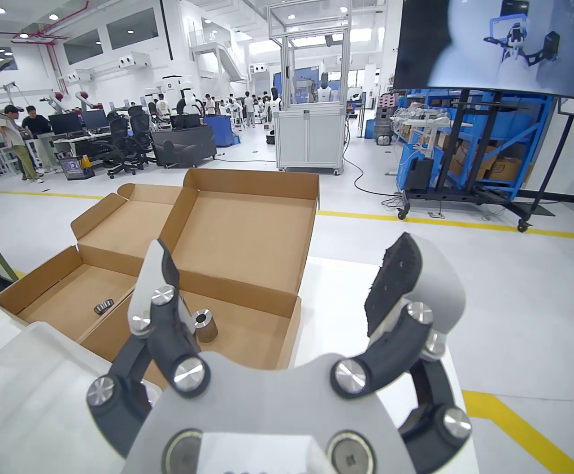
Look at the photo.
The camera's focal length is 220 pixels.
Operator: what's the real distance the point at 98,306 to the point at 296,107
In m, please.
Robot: 2.953 m
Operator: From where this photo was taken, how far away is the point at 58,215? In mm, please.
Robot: 2445 mm
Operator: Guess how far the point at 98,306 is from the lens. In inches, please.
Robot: 18.1 in
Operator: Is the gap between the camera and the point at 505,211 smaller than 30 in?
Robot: Nope
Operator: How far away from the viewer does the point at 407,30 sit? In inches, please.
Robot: 53.2 in
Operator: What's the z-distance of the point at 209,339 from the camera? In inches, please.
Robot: 15.3 in
